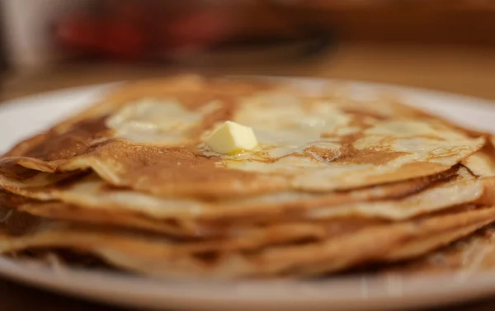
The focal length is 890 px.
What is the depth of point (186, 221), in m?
0.357
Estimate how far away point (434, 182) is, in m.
0.394
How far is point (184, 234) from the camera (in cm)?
35.9
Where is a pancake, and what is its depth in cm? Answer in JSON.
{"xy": [252, 217], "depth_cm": 36.1}
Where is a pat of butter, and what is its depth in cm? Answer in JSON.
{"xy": [232, 139], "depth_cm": 41.7}
